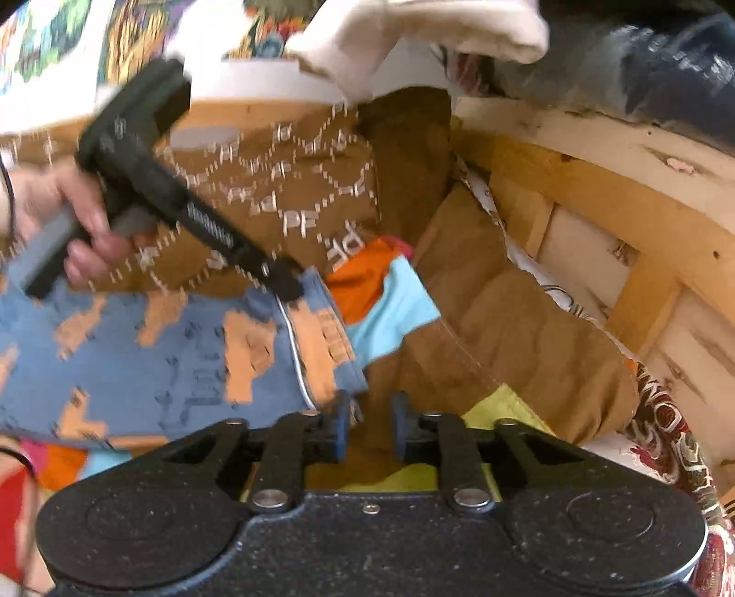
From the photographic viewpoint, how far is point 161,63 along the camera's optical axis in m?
0.143

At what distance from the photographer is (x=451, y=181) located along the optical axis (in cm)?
39.8

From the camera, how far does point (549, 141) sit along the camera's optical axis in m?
0.357

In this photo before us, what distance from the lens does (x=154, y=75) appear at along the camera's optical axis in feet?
0.468

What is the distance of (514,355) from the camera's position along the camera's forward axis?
153 millimetres

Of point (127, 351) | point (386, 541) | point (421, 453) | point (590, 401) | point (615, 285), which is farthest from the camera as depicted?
point (615, 285)

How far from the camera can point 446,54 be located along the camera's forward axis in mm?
449

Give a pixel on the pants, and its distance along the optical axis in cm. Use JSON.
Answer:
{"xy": [161, 358], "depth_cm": 21.4}

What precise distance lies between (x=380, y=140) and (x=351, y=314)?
10.85 inches

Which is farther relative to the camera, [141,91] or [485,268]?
[485,268]

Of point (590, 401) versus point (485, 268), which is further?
point (485, 268)

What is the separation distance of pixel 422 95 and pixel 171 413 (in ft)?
1.578

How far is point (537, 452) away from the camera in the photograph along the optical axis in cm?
7.6

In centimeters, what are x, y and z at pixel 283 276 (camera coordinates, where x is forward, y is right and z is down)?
(22.7, -6.1, -2.7)

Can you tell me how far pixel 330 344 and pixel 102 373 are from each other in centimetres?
17.3

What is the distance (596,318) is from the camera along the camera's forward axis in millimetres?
301

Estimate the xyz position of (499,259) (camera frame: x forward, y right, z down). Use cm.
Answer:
(27.1, 10.6, -4.7)

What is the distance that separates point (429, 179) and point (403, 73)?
0.358 metres
